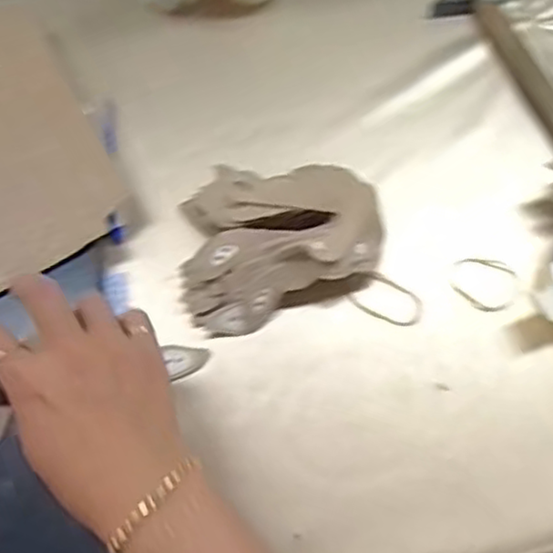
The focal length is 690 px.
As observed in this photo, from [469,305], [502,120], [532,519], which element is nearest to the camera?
[532,519]

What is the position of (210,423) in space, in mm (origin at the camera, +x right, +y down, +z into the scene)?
(-42, 95, 475)

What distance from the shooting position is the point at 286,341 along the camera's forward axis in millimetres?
486

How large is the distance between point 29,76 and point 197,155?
5.59 inches

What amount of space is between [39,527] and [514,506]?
286 mm

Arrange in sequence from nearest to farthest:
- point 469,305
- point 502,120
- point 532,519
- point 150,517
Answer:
point 150,517 < point 532,519 < point 469,305 < point 502,120

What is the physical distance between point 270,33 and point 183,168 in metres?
0.155

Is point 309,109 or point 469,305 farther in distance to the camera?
point 309,109

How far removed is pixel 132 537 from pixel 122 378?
0.076 m

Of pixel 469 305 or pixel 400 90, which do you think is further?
pixel 400 90

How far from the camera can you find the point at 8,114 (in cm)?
52.4

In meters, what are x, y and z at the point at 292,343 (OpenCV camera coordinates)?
(0.012, 0.045, 0.485)

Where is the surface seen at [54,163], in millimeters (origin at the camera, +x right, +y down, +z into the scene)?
(-158, -82, 511)

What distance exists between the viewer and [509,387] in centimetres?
46.8

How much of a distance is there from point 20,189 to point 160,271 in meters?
0.112

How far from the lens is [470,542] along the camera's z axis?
17.32 inches

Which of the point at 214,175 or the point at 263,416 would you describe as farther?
the point at 214,175

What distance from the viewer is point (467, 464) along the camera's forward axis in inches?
17.91

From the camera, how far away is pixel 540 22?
0.582 meters

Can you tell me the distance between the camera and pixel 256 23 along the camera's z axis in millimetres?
600

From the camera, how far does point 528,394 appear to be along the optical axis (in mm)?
467

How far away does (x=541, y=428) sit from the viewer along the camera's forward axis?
45.9 centimetres

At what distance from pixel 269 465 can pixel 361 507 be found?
0.207 feet
